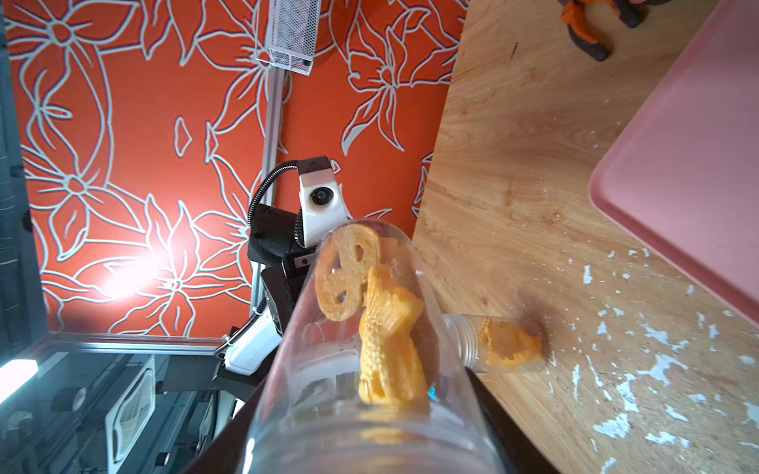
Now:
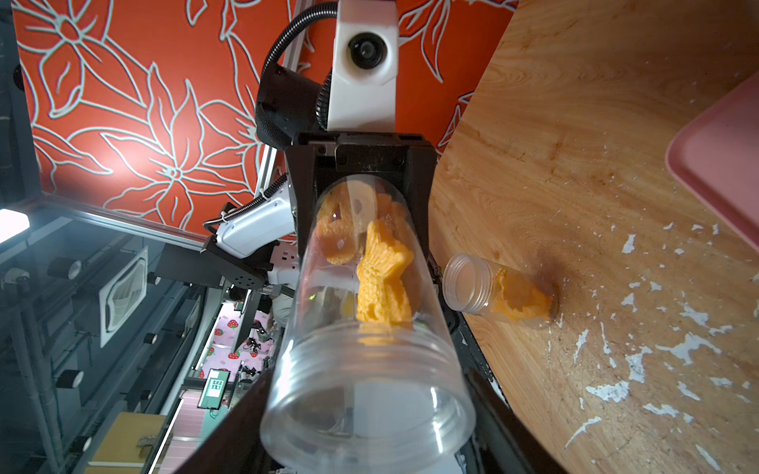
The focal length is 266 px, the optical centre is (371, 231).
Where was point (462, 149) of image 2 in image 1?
[434, 204]
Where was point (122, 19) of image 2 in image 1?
[120, 166]
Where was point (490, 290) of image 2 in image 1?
[476, 346]
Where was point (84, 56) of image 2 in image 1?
[89, 203]
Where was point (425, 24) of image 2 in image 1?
[378, 110]
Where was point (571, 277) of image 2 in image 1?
[551, 314]
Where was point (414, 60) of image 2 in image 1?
[376, 139]
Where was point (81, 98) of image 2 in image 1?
[86, 238]
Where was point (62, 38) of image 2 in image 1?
[69, 193]
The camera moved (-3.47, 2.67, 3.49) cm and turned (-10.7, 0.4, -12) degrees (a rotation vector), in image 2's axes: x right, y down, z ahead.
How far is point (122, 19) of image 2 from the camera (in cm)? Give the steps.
Same point in image 1: (120, 166)
Lens distortion: small, but non-square pixels can throw off triangulation
Depth by eye ≈ 52.9 cm
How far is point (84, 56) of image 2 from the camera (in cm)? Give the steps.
Same point in image 1: (89, 203)
Lens distortion: small, but non-square pixels can throw off triangulation
Depth by eye ≈ 54.9 cm
